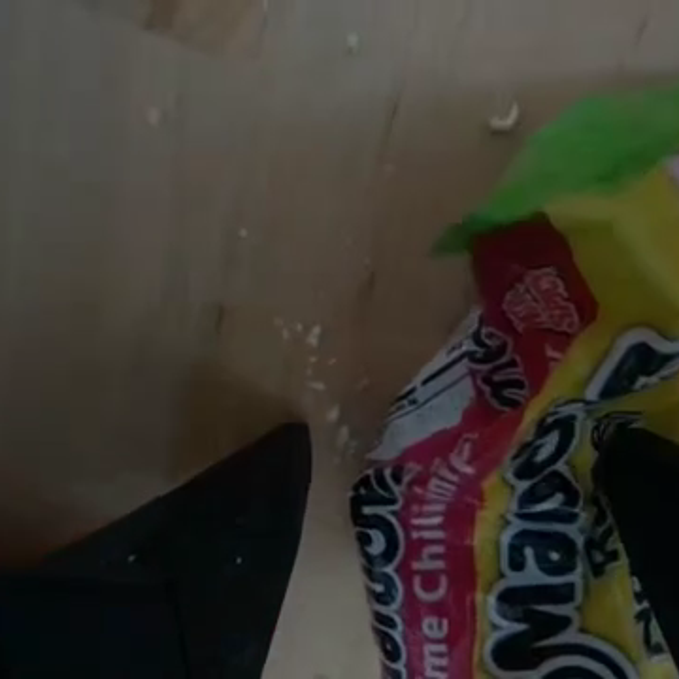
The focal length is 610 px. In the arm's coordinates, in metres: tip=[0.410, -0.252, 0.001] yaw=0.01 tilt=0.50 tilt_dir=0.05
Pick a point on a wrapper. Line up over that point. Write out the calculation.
Wrapper: at (649, 378)
Where the gripper would land: (462, 451)
Error right in the picture ≈ 0.012 m
Error up in the picture ≈ 0.021 m
Picture right, in the arm's axes = (cos(yaw), sin(yaw)) = (cos(0.01), sin(0.01)) = (1.000, 0.010)
Picture up, in the arm's axes = (-sin(yaw), cos(yaw)) = (-0.010, 1.000)
Move = error right × picture right + error up × picture up = 0.012 × (1.000, 0.010) + 0.021 × (-0.010, 1.000) = (0.012, 0.021) m
Target = tip + move = (0.410, -0.252) + (0.012, 0.021) = (0.422, -0.231) m
Length of the move = √(0.012² + 0.021²) = 0.024 m
Lined up to begin with (within 0.02 m)? 0.024 ≥ 0.02, so no
